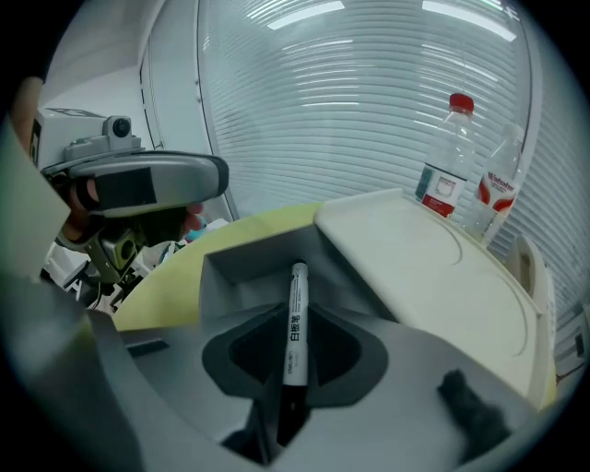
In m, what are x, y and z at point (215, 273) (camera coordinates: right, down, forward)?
(-0.077, 0.036, 0.119)

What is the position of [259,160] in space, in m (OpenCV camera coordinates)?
(-0.156, -0.313, 0.537)

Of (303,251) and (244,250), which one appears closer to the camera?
(244,250)

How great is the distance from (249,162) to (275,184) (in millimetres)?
169

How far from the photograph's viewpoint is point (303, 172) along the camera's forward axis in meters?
0.465

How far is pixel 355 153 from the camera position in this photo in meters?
0.334

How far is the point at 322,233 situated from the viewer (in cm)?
14.6

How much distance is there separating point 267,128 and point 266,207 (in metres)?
0.359

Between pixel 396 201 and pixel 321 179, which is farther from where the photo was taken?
pixel 321 179

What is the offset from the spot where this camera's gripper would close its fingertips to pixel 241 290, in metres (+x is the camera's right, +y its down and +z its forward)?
(-0.055, 0.010, 0.039)

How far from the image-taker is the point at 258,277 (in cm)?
15.4

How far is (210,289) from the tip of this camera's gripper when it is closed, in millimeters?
65

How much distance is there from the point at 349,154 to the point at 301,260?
34.6cm

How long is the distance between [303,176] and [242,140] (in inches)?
13.11

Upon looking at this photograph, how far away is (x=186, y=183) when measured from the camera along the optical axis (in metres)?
0.062

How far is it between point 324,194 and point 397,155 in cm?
25.5

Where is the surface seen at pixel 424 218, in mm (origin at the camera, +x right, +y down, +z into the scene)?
(149, -19, 128)

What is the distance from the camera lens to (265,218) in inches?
11.12

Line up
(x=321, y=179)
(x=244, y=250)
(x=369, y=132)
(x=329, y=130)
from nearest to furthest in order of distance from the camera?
(x=244, y=250) < (x=369, y=132) < (x=329, y=130) < (x=321, y=179)

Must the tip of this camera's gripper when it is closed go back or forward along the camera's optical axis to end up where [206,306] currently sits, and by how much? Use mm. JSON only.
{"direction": "back", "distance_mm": 20}

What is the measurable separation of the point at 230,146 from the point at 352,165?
0.572 metres

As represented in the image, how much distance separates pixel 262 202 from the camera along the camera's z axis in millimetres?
677

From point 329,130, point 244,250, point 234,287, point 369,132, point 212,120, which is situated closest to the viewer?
point 244,250

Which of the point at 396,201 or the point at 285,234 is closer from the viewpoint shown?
the point at 285,234

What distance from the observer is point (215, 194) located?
0.077 metres

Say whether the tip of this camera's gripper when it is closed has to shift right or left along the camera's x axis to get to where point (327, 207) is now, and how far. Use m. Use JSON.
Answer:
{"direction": "right", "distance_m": 0.039}

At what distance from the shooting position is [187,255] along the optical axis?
0.202m
